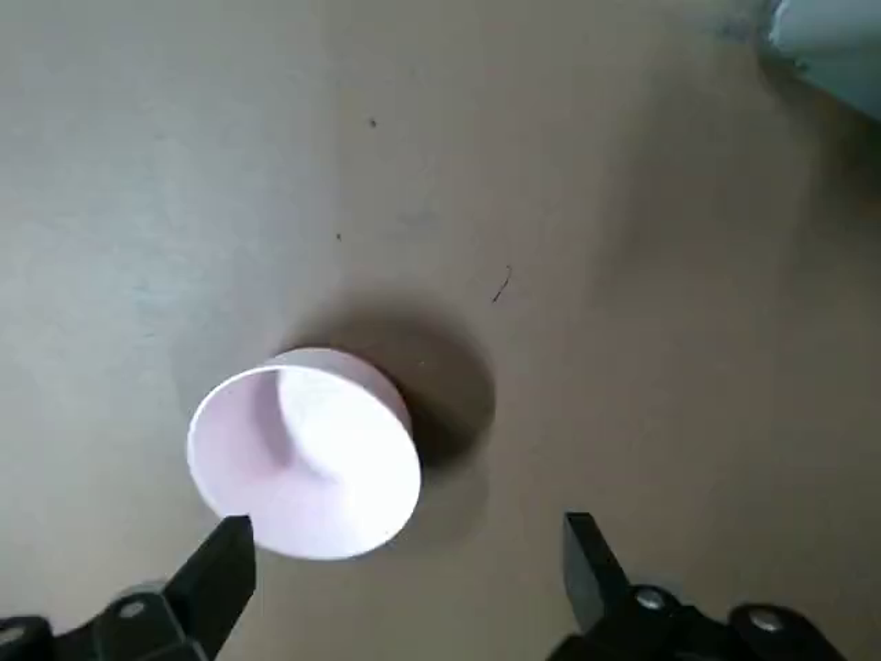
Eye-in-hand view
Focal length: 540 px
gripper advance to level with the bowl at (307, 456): 16.4 cm
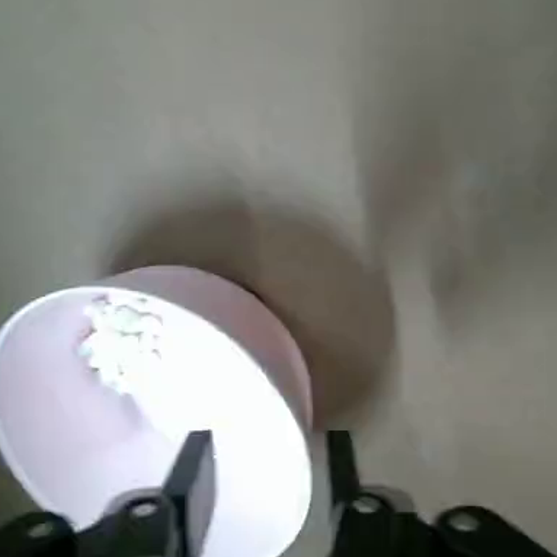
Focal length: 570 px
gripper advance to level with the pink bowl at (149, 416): 7.0 cm
